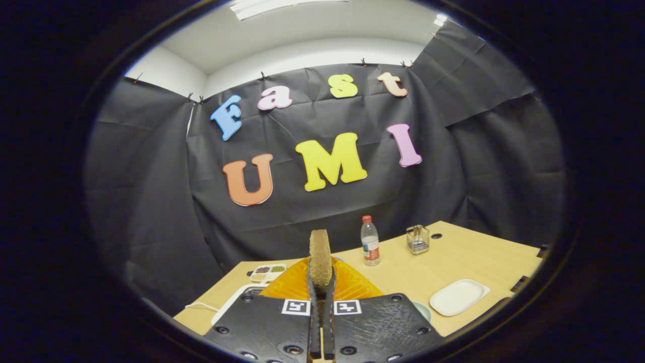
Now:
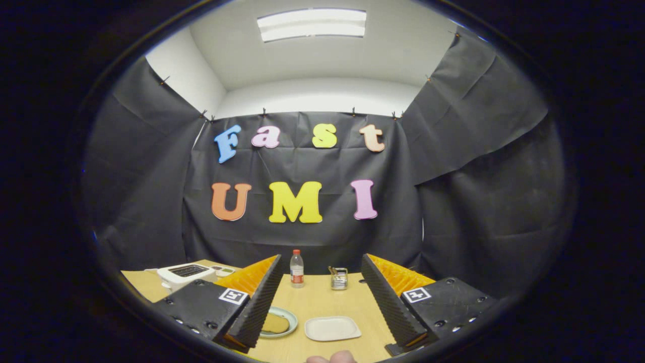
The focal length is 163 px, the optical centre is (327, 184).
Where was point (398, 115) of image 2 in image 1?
[408, 64]
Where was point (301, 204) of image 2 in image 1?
[339, 161]
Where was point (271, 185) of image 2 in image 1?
[297, 147]
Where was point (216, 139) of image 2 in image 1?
[213, 116]
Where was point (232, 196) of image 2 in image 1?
[252, 173]
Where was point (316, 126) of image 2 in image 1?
[329, 77]
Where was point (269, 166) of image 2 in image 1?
[289, 127]
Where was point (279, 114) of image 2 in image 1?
[282, 74]
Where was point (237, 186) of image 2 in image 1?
[254, 160]
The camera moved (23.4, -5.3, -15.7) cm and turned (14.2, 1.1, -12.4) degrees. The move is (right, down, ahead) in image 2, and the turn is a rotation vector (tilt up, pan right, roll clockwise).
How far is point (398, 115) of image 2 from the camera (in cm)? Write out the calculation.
In image 1: (408, 64)
Lens distortion: too large to triangulate
Estimated depth ≈ 130.8 cm
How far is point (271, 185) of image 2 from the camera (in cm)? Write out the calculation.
In image 1: (297, 147)
Lens distortion: too large to triangulate
Estimated depth ≈ 107.1 cm
